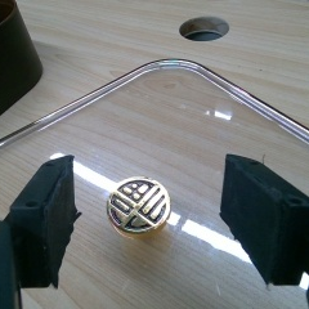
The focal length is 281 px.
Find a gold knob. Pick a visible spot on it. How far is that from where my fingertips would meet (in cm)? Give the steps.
Where the fingertips would meet: at (146, 170), depth: about 11.2 cm
Gold knob: at (139, 208), depth: about 14.0 cm
Forward = object depth - fingertip depth = 14.0 - 11.2 = 2.8 cm
Right of the fingertips: about -0.1 cm
Down from the fingertips: about 2.0 cm
Distance = sqrt(forward^2 + right^2 + down^2) = sqrt(2.8^2 + (-0.1)^2 + 2.0^2) = 3.4 cm
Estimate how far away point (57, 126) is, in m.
0.23
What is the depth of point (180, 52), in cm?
27.0
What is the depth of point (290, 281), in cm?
7.4
